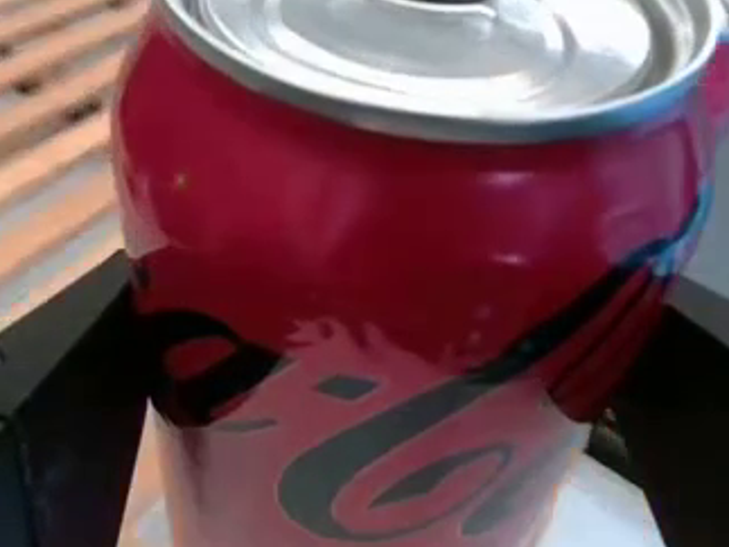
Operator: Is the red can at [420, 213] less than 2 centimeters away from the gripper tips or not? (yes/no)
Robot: No.
